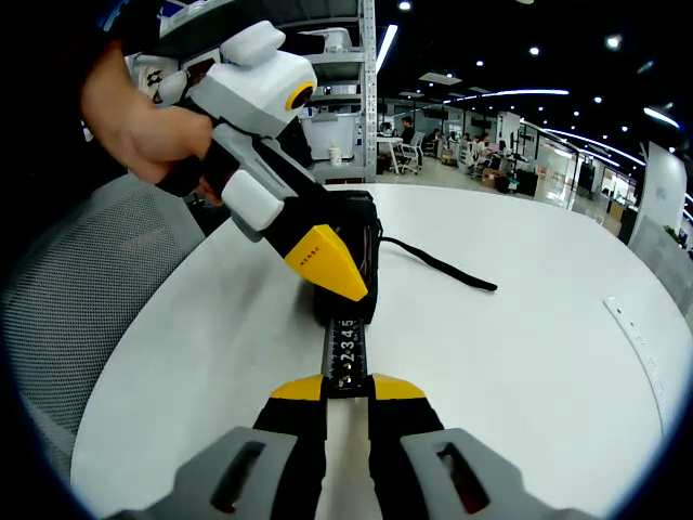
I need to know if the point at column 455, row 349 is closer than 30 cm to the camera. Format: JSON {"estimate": true}
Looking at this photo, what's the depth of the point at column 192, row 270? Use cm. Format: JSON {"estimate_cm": 23.6}
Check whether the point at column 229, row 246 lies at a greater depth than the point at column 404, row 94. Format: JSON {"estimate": false}
